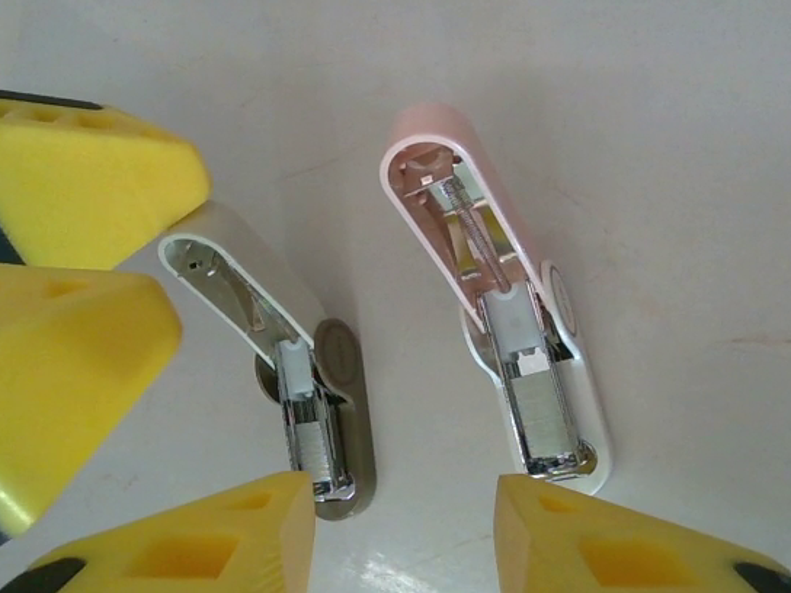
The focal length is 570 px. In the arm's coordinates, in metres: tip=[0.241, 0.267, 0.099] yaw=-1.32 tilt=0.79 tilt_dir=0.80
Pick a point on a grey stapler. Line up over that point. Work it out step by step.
Grey stapler: at (247, 289)
Spot straight below the gripper: (524, 463)
Gap right in the picture ≈ -0.077 m
Gap up in the picture ≈ 0.050 m
Picture right, in the arm's axes = (cos(yaw), sin(yaw)) = (cos(-1.32), sin(-1.32)) = (0.248, -0.969)
Picture up, in the arm's axes = (-sin(yaw), cos(yaw)) = (0.969, 0.248)
Move = gap right × picture right + gap up × picture up = -0.077 × (0.248, -0.969) + 0.050 × (0.969, 0.248) = (0.029, 0.087) m
Goal = tip + move = (0.241, 0.267) + (0.029, 0.087) = (0.270, 0.354) m
Distance to move = √(0.029² + 0.087²) = 0.092 m
Already lined up (within 0.02 m)? 0.092 ≥ 0.02, so no
